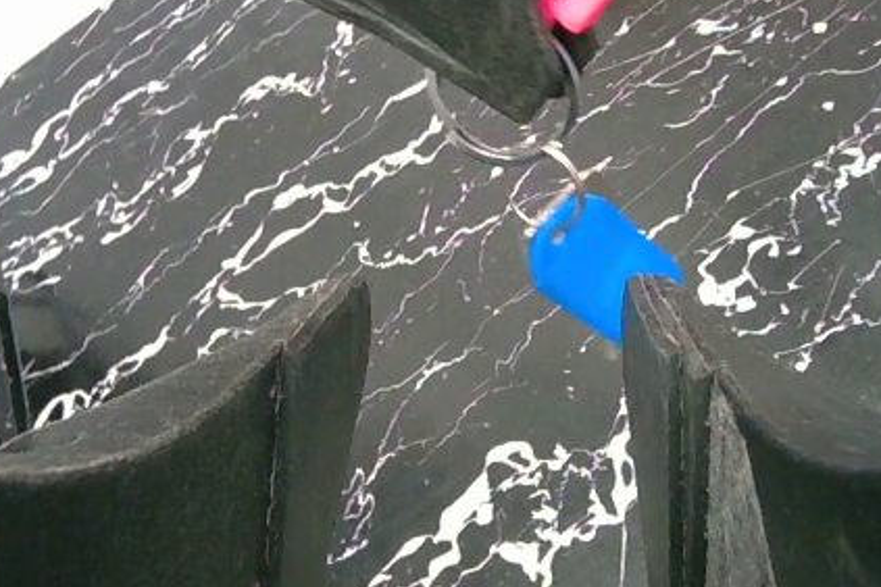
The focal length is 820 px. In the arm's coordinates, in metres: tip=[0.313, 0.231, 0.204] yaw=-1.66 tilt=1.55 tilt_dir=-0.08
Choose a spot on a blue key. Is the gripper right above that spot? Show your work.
Blue key: at (586, 259)
Where the gripper would land: (699, 546)
Gap right in the image ≈ 0.015 m, ignoring height (the point only appears left of the landing spot because of the viewpoint)
Gap up in the image ≈ 0.007 m
Image right, in the arm's axes = (cos(yaw), sin(yaw)) = (cos(-1.66), sin(-1.66)) = (-0.089, -0.996)
Image up, in the arm's axes = (-sin(yaw), cos(yaw)) = (0.996, -0.089)
Move = gap right * image right + gap up * image up = 0.015 * (-0.089, -0.996) + 0.007 * (0.996, -0.089) = (0.006, -0.016) m
Goal = tip + move = (0.313, 0.231) + (0.006, -0.016) = (0.319, 0.215) m
Length of the move = sqrt(0.006^2 + (-0.016)^2) = 0.017 m
Lined up (within 0.02 m)? 0.017 < 0.02, so yes
